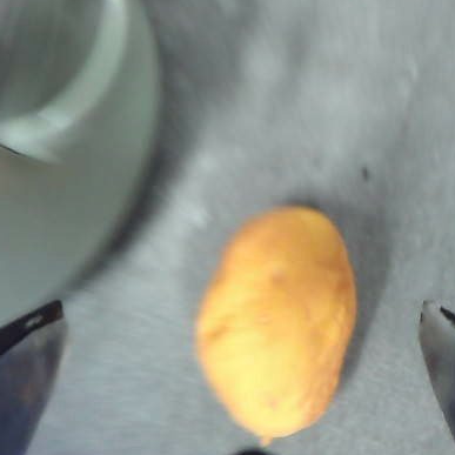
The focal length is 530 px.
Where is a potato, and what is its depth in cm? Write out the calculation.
Pixel: (275, 319)
Edge pixels: (245, 428), (308, 207)
Apparent size = √((308 - 245)² + (428 - 207)²) = 230 px
True size ≈ 9.4 cm
Distance = focal length × true size / apparent size = 530 × 9.4 / 230 = 21.7 cm
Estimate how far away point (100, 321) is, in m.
0.28
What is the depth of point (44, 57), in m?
0.18
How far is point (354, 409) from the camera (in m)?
0.24
